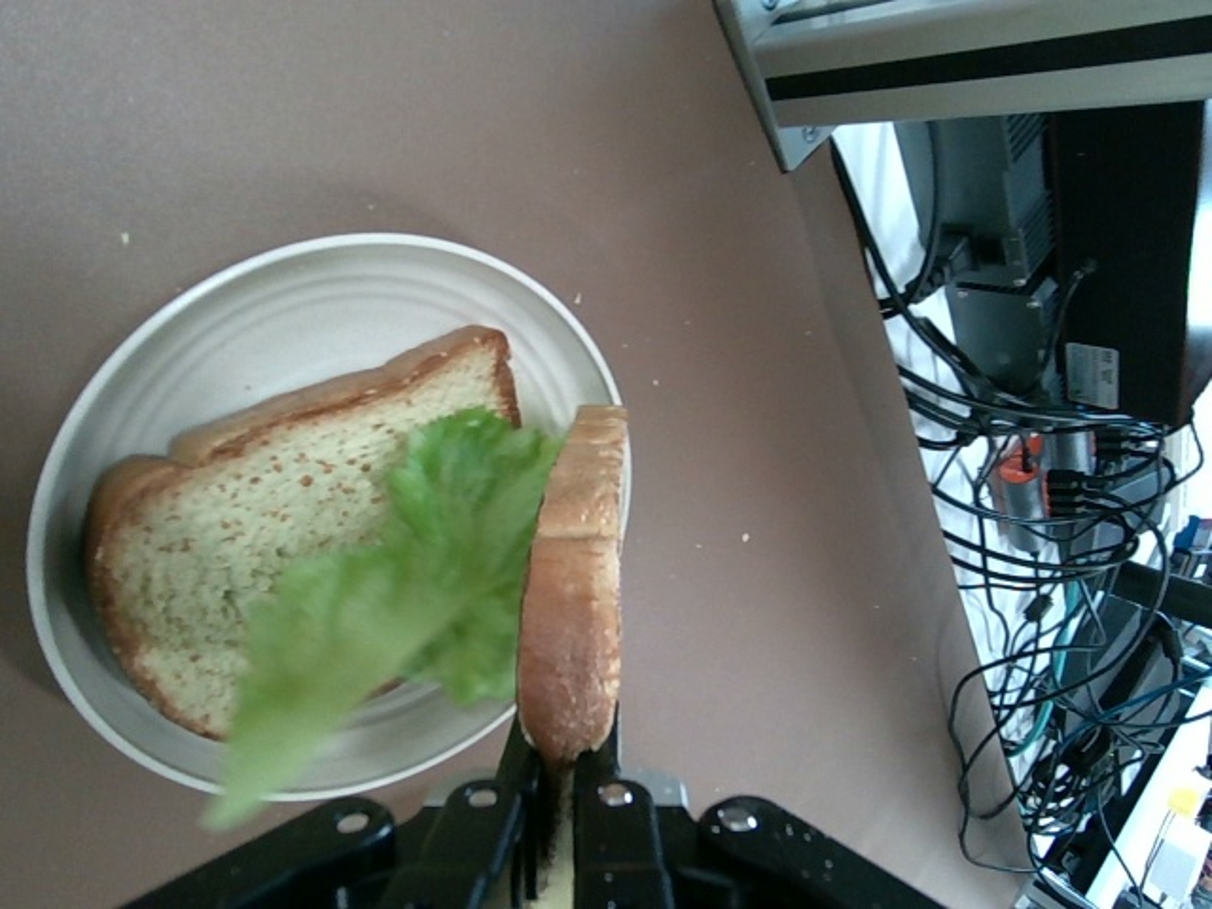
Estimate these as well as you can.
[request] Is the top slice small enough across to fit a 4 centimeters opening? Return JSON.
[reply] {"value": true}
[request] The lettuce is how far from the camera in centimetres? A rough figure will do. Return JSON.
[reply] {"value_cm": 22}
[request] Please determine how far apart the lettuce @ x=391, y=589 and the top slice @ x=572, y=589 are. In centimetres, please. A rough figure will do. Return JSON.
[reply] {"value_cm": 11}
